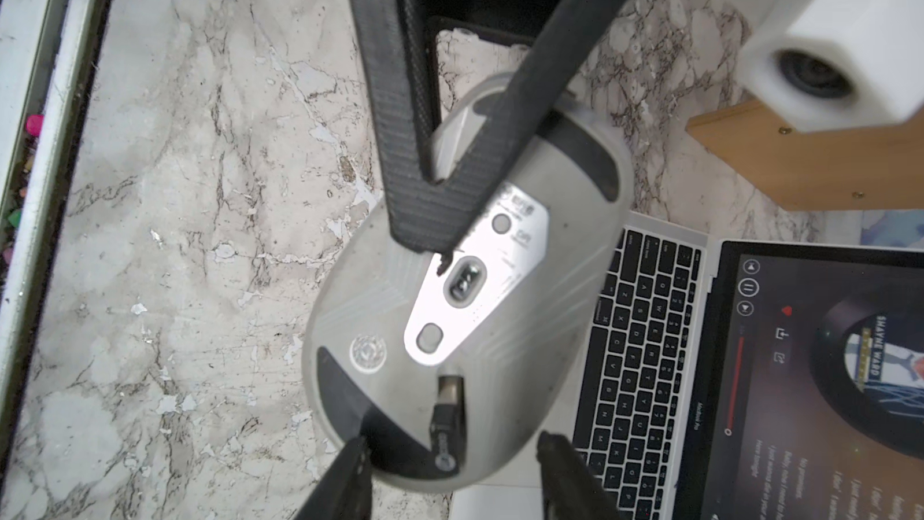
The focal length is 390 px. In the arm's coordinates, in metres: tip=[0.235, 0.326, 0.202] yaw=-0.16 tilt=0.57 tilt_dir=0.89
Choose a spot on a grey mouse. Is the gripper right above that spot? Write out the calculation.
Grey mouse: pixel (370, 306)
Where the gripper would land: (467, 466)
Gap right in the picture ~ -0.023 m
Gap up in the picture ~ 0.036 m
Picture right, in the arm's axes = (cos(yaw), sin(yaw)) = (cos(-0.16), sin(-0.16)) = (0.987, -0.159)
Picture up, in the arm's axes = (-sin(yaw), cos(yaw)) = (0.159, 0.987)
Move = gap right * picture right + gap up * picture up = -0.023 * (0.987, -0.159) + 0.036 * (0.159, 0.987) = (-0.017, 0.039) m
Goal = tip + move = (0.235, 0.326) + (-0.017, 0.039) = (0.218, 0.365) m
Length of the move = sqrt((-0.017)**2 + 0.039**2) = 0.043 m
Lined up (within 0.02 m)? 0.043 >= 0.02, so no
